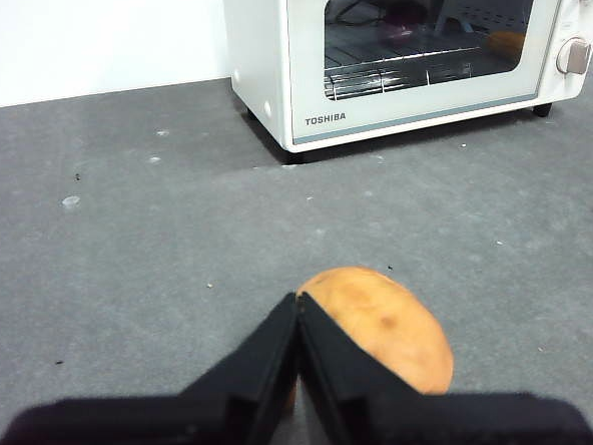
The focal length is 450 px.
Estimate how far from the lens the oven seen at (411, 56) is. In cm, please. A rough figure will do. Approximately 44cm.
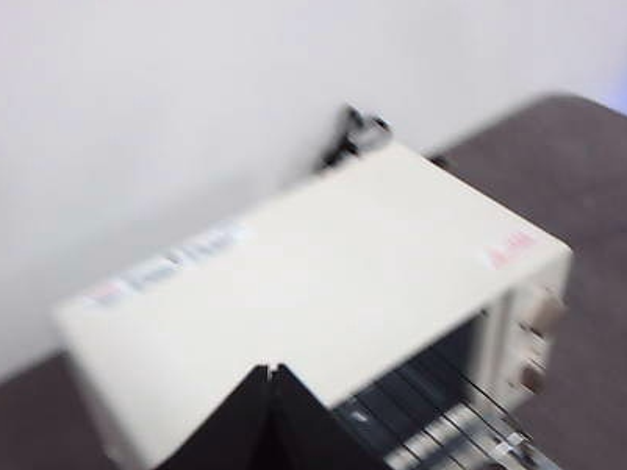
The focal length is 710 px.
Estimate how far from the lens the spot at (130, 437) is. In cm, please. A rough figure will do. Approximately 45cm.
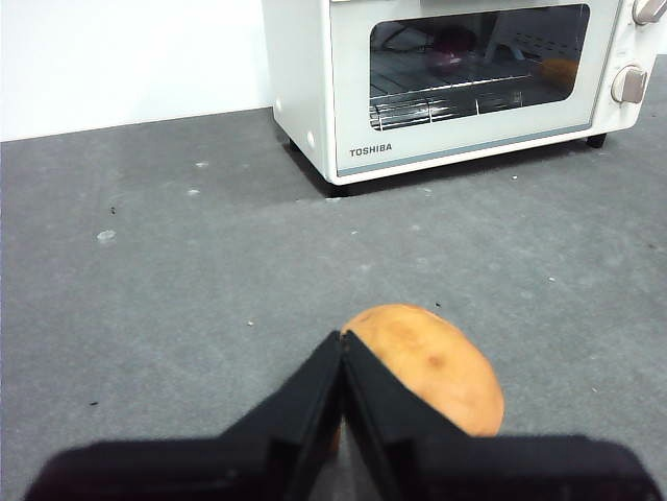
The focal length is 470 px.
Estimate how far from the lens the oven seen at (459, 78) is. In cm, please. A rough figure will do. Approximately 43cm.
